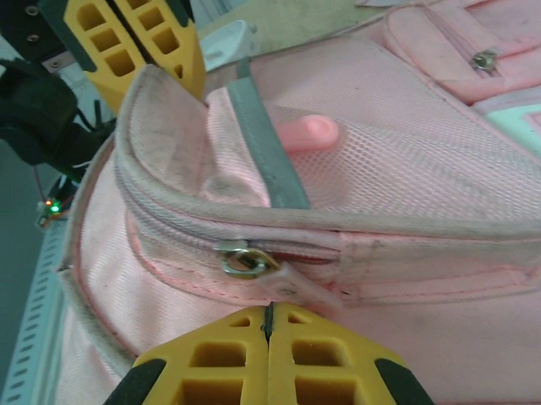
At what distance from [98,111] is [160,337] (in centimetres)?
49.1

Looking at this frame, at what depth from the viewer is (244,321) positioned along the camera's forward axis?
8.1 centimetres

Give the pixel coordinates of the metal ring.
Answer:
[246,264]

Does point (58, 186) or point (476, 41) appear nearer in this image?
point (476, 41)

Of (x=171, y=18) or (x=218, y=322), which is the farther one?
(x=171, y=18)

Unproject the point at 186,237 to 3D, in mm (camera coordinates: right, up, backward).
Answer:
(-21, -10, -87)

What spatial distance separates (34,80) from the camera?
1.147 feet

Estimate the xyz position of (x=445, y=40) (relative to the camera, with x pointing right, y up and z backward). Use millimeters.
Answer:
(114, 103, -212)

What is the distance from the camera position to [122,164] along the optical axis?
9.1 cm

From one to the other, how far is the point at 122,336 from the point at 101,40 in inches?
4.97

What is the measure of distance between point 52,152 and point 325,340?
0.403 m

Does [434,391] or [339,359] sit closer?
[339,359]

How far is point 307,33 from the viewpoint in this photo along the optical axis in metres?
0.436

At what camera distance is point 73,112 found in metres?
0.384

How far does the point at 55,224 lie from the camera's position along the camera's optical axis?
43.8 centimetres

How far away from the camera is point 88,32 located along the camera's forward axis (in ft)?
0.474

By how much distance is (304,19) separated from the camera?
0.455 metres

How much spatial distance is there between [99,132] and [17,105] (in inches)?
5.79
